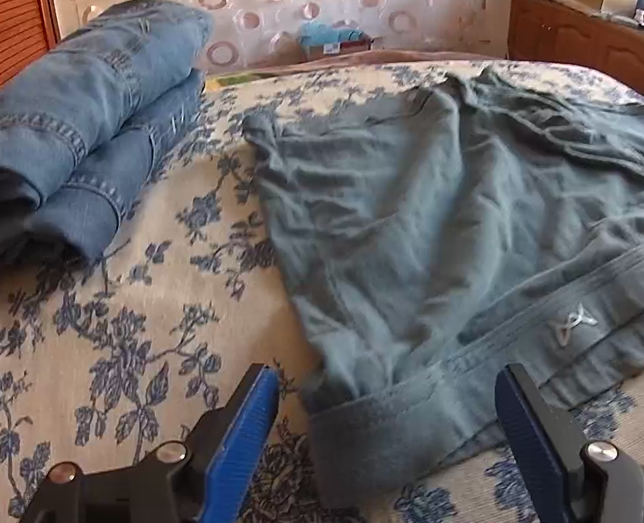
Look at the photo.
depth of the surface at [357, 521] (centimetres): 10.9
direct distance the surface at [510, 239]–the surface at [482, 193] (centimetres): 3.2
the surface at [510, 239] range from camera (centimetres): 18.0
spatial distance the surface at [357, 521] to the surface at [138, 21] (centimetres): 35.8
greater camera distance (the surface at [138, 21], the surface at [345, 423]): surface at [138, 21]
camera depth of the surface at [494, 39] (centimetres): 192.0
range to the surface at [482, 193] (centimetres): 19.9
